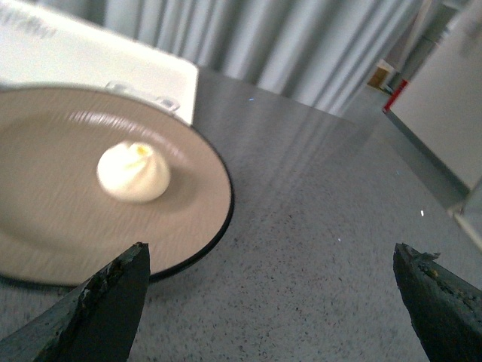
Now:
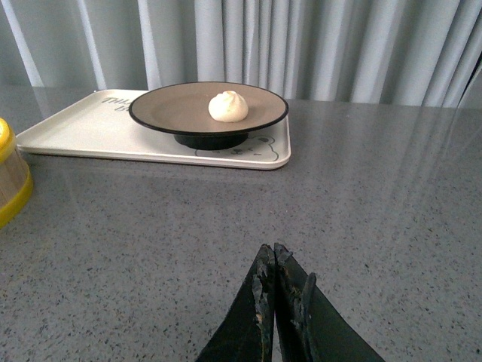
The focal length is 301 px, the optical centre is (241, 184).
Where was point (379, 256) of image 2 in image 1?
[246, 233]
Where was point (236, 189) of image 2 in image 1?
hidden
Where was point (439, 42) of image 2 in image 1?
[336, 57]
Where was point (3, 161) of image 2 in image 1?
out of view
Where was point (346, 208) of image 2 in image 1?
hidden
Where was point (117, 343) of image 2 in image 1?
out of view
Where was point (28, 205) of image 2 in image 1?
out of view
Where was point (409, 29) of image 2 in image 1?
[318, 36]
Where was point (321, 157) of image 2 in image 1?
[218, 134]
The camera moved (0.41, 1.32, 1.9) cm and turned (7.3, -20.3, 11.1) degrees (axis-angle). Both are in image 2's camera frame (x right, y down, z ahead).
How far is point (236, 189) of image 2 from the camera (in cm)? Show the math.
In image 1: hidden, so can't triangulate
Depth by eye ≈ 33.9 cm
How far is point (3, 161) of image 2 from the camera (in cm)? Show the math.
In image 1: out of view, so can't triangulate
Depth by eye ≈ 27.7 cm
